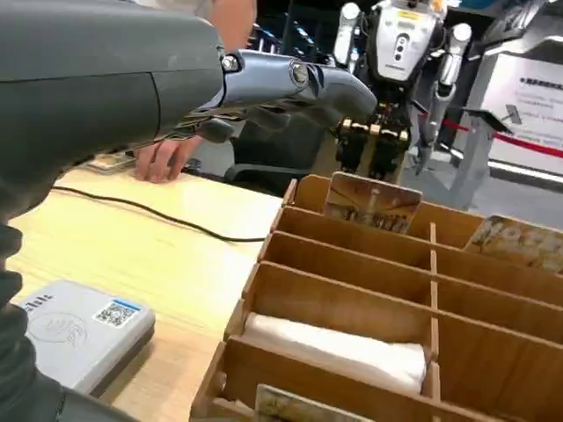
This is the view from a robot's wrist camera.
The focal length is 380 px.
What depth does the camera see pixel (355, 28) at?
Answer:
around 183.5 cm
Is pixel (375, 324) in excess of 9 cm from the lens? Answer yes or no.
Answer:
yes
Estimate how far from the lens pixel (411, 294) is.
Answer:
around 21.5 cm
Need depth of pixel (143, 181) from the camera.
Answer:
around 61.3 cm
Is distance camera to pixel (544, 241) smaller than 9.3 cm? Answer yes or no.
Answer:
no
What's the range from the camera to pixel (91, 389)?
Answer:
around 20.1 cm
